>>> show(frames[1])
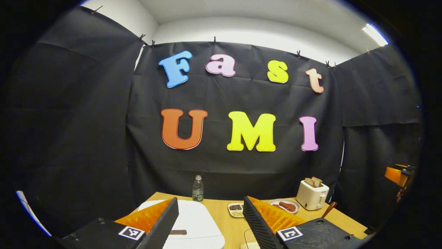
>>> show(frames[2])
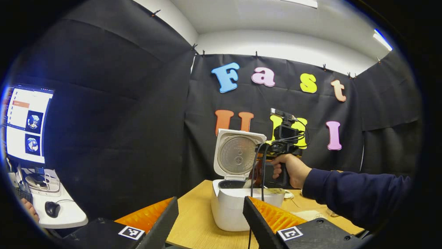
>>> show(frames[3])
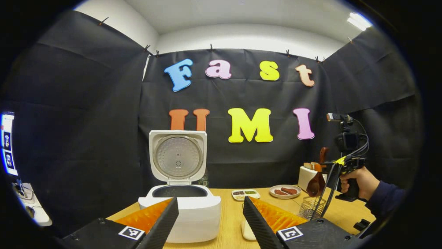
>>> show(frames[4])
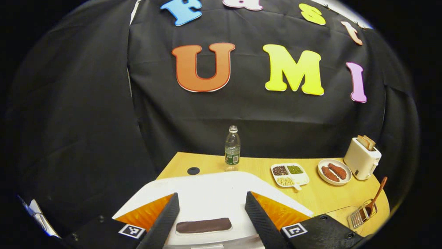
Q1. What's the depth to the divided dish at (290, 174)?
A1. 48.3cm

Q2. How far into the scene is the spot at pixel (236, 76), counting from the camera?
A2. 62.7cm

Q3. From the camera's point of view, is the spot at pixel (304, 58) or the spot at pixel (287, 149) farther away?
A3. the spot at pixel (287, 149)

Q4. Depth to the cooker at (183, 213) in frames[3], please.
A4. 25.0cm

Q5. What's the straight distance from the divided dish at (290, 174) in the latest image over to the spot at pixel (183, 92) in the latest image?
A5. 64.0cm

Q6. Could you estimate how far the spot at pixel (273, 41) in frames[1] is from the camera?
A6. 103.9cm

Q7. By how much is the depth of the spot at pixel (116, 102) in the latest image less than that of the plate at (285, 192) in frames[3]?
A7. 9.8cm

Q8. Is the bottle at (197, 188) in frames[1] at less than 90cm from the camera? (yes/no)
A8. yes

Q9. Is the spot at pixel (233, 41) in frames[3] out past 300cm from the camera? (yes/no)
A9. no

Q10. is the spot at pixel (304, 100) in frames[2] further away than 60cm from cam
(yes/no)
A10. yes

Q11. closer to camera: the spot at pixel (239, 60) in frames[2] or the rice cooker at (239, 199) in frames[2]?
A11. the rice cooker at (239, 199) in frames[2]

